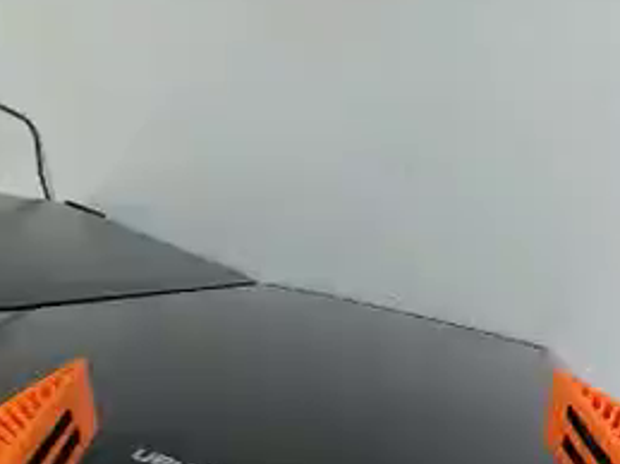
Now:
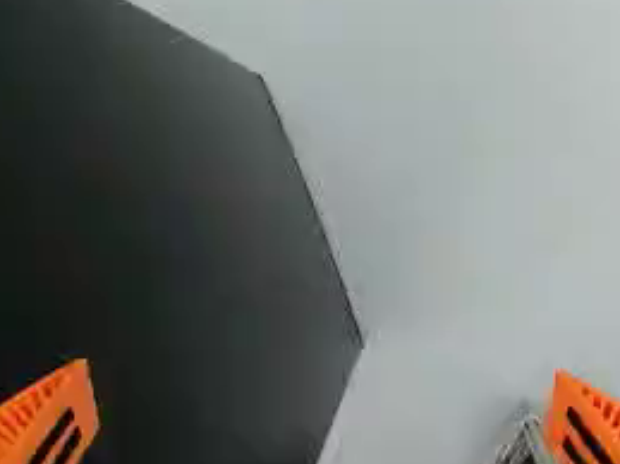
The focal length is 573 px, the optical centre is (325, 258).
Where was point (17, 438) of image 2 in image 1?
on the gripper
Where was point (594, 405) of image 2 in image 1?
on the gripper
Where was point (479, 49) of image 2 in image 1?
[478, 253]
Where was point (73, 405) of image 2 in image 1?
on the gripper
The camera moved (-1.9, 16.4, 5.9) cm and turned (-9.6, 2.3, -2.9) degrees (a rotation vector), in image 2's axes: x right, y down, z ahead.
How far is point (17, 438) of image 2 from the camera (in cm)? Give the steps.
In image 1: it moves with the camera, so can't triangulate
Estimated depth ≈ 14.0 cm
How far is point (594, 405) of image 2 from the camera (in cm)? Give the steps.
In image 1: it moves with the camera, so can't triangulate
Estimated depth ≈ 15.7 cm
